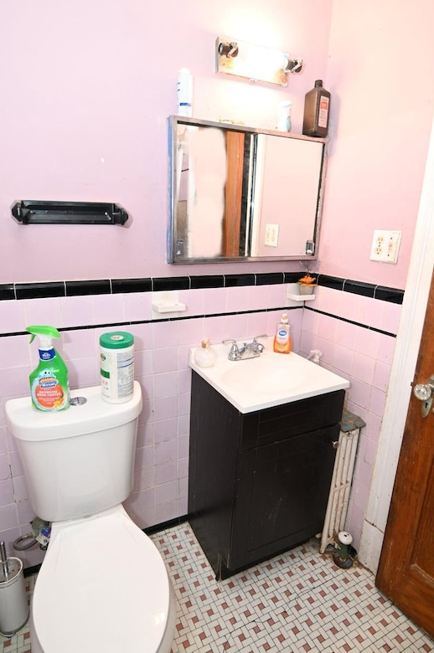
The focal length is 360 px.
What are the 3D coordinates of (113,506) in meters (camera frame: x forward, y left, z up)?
(1.25, 0.36, -0.61)

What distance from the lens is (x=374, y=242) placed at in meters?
1.36

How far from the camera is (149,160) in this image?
1.23 meters

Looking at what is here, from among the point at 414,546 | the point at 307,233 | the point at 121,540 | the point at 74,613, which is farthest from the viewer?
the point at 307,233

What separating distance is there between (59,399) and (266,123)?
128 centimetres

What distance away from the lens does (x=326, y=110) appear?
143 centimetres

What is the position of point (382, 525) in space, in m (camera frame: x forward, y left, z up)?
(1.47, -0.65, -0.78)

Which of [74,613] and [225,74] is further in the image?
[225,74]

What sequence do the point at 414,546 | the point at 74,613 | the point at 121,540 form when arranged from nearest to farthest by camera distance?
the point at 74,613 < the point at 121,540 < the point at 414,546

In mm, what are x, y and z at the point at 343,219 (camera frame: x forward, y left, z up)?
(1498, -520, 445)

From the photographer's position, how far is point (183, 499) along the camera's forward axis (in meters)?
1.70

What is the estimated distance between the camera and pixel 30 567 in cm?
144

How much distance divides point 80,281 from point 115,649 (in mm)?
999

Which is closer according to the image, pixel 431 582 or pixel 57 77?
pixel 57 77

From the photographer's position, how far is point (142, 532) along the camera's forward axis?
1.14m

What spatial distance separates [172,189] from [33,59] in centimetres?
54

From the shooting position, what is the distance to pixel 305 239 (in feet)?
5.23

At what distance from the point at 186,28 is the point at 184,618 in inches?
82.3

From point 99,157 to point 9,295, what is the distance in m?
0.53

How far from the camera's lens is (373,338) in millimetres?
1413

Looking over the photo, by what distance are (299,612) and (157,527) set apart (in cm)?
66

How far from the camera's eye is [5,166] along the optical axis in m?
1.04

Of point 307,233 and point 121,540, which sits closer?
point 121,540
